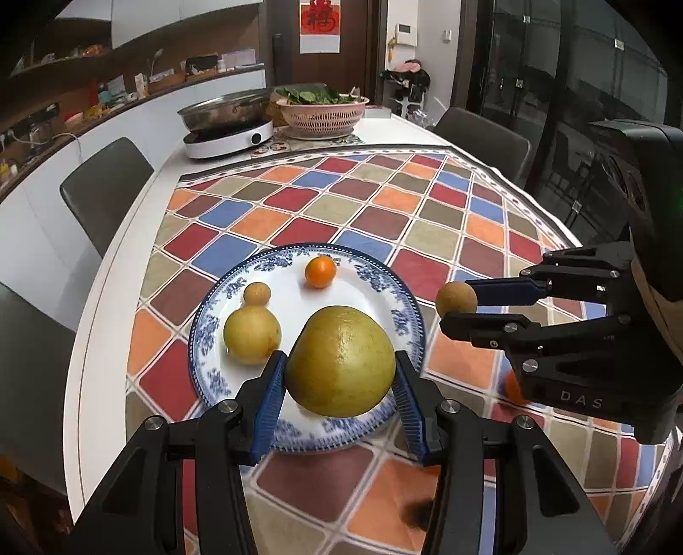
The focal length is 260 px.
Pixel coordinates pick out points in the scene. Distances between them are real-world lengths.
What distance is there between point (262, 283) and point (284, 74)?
2169mm

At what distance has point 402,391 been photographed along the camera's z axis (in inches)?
3.74

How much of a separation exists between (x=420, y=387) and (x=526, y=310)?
0.852 feet

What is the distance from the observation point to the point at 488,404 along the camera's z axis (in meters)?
0.189

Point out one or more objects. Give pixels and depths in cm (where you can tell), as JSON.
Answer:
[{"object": "dark fruit", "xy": [421, 510]}, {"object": "yellow pear", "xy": [252, 335], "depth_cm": 18.8}, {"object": "large yellow-green pear", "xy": [340, 361], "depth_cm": 8.6}, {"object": "white cooker", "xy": [229, 128], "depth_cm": 50.4}, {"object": "small brown fruit", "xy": [257, 293], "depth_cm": 24.1}, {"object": "small orange", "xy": [320, 271], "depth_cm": 25.6}]

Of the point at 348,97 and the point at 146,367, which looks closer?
the point at 146,367

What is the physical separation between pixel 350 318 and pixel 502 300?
10.4 centimetres

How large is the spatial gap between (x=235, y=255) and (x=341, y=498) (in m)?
0.286

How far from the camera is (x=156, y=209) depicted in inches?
15.74

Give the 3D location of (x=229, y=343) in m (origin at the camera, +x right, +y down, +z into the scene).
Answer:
(-0.086, 0.041, 0.190)

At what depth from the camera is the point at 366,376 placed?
88 millimetres

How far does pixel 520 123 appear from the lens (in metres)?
1.066

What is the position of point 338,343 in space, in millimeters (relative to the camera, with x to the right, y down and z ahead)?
(0, 19, 90)

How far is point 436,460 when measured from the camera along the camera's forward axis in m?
0.060

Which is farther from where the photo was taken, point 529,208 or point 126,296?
point 529,208

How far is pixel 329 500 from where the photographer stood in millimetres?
145

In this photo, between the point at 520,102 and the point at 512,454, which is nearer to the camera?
the point at 512,454

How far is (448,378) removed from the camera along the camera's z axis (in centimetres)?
20.8
